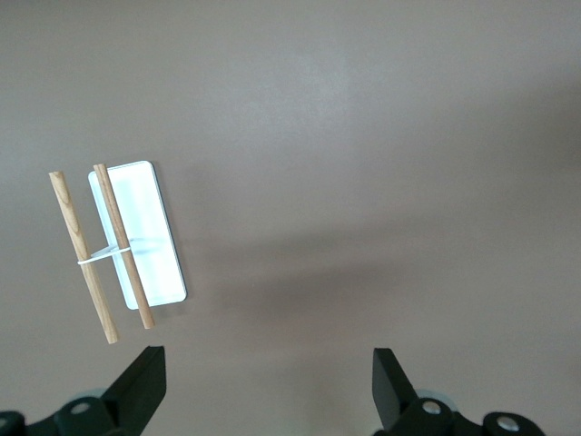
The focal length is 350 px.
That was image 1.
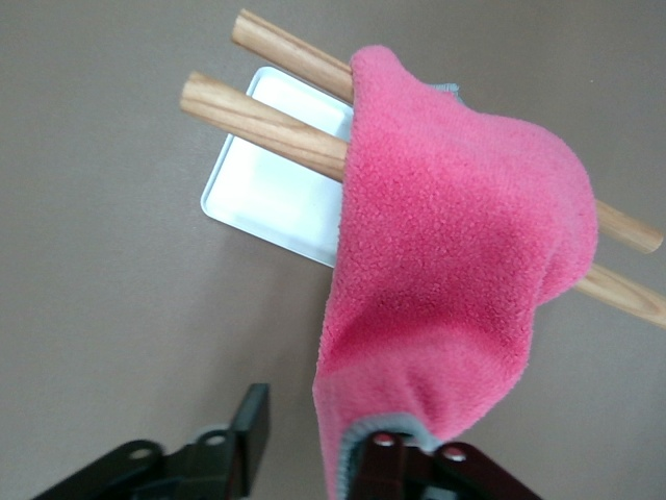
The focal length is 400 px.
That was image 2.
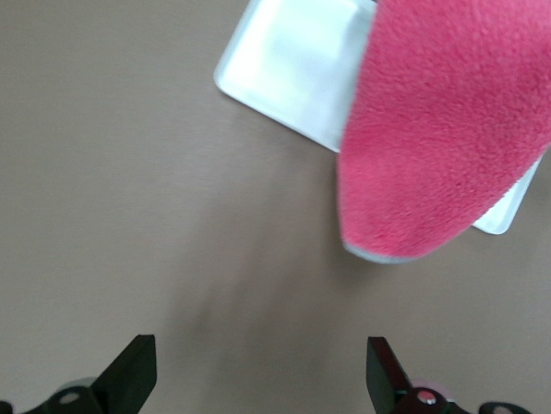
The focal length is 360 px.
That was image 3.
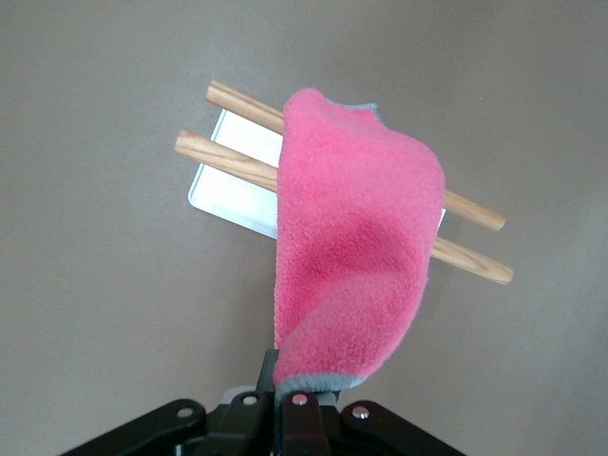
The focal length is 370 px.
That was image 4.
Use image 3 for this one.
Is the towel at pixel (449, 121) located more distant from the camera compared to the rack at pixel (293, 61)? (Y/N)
N
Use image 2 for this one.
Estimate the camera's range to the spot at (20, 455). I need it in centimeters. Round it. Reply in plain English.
Its depth is about 25 centimetres.
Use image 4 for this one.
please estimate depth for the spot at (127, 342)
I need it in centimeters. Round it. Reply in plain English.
That's 33 centimetres.
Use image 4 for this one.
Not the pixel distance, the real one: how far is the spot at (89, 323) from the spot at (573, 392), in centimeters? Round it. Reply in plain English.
I get 53 centimetres.
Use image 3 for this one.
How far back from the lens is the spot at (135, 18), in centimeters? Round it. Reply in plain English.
It's roughly 24 centimetres from the lens.
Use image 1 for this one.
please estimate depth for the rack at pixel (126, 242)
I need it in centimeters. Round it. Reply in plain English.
Its depth is about 48 centimetres.
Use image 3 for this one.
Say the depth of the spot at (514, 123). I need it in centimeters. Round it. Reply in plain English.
14 centimetres, roughly.
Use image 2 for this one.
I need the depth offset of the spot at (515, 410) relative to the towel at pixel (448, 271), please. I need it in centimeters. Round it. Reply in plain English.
It's 18 centimetres farther away.
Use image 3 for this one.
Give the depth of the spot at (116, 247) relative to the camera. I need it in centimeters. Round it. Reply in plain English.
Close to 24 centimetres.
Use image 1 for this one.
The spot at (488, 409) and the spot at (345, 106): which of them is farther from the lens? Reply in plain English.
The spot at (488, 409) is further away.
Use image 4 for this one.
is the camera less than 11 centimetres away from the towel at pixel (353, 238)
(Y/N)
N
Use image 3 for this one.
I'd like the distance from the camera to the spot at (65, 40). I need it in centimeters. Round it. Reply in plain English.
I'd estimate 24 centimetres.
